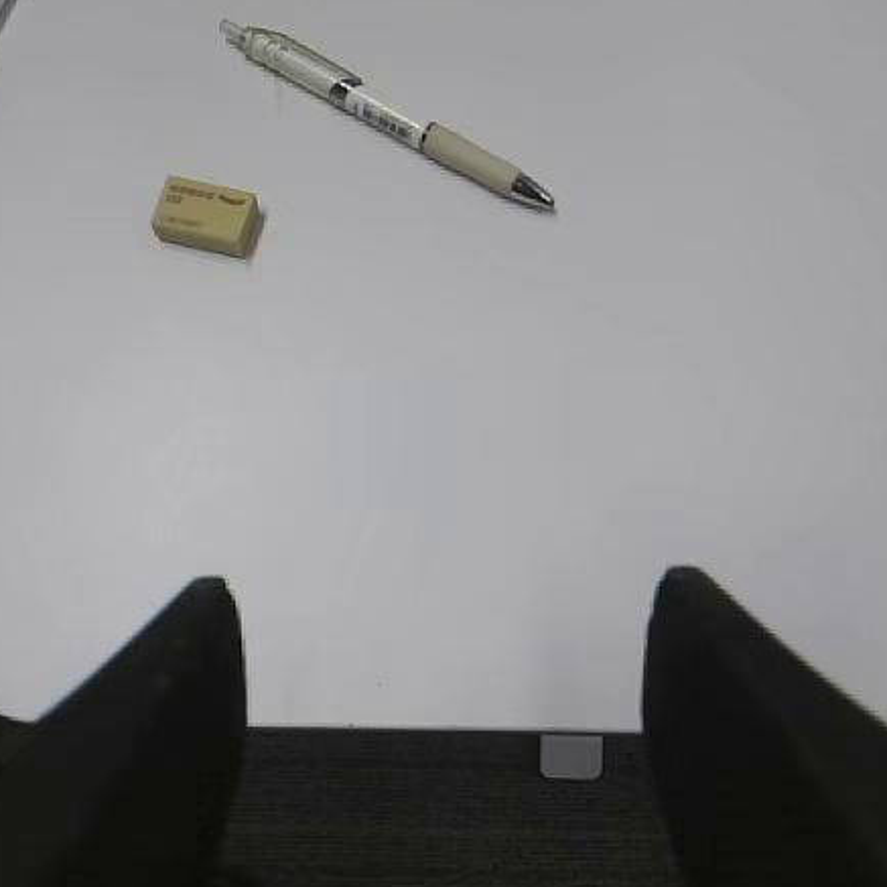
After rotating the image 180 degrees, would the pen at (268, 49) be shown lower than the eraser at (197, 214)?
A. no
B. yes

B. yes

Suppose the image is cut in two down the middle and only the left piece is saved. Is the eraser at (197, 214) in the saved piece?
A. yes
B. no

A. yes

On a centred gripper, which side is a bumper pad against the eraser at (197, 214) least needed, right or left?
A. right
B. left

A. right

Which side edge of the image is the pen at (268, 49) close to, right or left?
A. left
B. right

A. left

